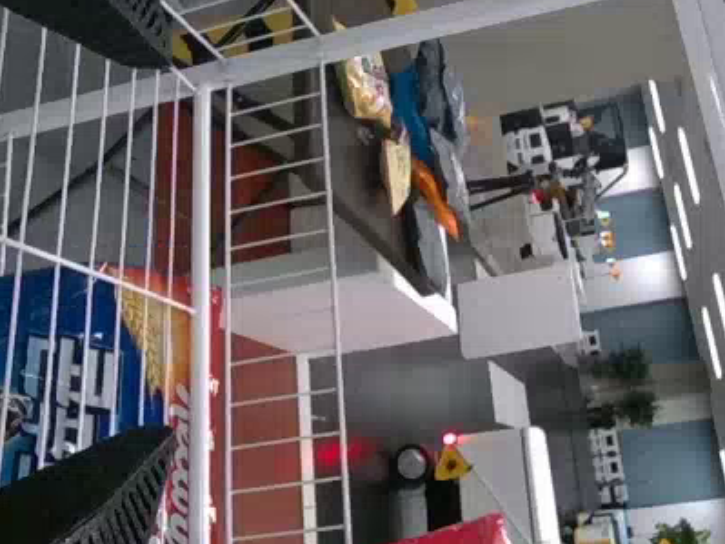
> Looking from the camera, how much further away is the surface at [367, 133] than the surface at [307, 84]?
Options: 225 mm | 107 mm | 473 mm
225 mm
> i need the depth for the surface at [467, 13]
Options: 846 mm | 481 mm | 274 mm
481 mm
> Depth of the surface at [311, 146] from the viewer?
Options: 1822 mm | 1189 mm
1189 mm
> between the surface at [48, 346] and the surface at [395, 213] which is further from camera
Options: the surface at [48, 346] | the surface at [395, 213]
the surface at [395, 213]
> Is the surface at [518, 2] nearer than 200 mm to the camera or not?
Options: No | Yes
No
